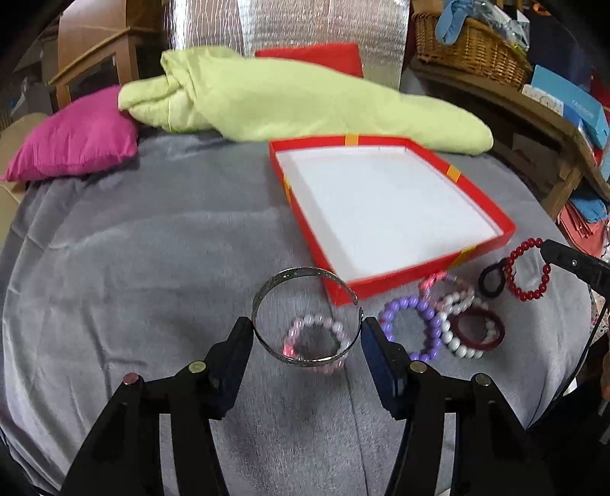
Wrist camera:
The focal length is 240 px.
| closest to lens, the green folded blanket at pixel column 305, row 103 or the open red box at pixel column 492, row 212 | The open red box. |
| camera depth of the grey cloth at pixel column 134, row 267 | 20.1 centimeters. |
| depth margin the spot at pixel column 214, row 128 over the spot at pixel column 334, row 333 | 22.3 centimeters. |
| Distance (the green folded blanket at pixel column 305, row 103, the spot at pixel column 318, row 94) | 3.2 centimeters. |
